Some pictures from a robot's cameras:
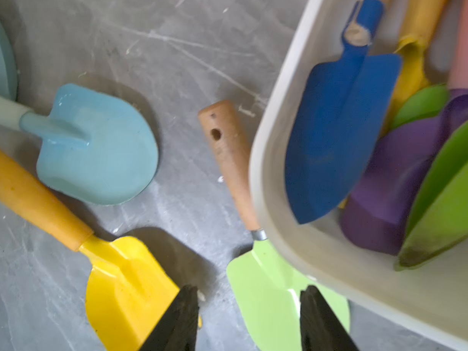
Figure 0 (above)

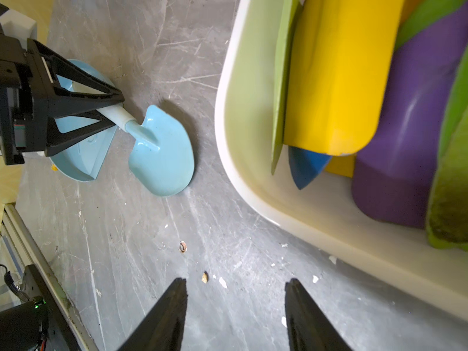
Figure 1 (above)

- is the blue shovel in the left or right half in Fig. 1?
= left
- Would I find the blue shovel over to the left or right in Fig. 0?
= right
